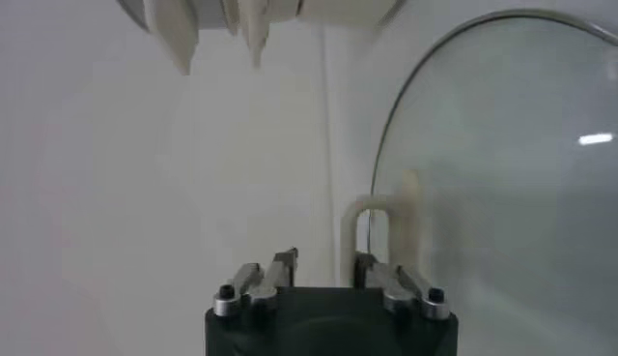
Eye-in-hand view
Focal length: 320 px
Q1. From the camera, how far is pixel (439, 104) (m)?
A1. Looks like 0.232 m.

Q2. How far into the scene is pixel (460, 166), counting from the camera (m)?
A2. About 0.216 m from the camera.

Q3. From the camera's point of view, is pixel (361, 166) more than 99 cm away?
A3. No

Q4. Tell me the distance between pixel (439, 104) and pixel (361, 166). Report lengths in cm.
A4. Estimated: 18.2 cm.

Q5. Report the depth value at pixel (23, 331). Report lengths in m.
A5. It's 0.511 m away.

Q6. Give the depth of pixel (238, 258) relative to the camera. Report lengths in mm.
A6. I'd say 555 mm.

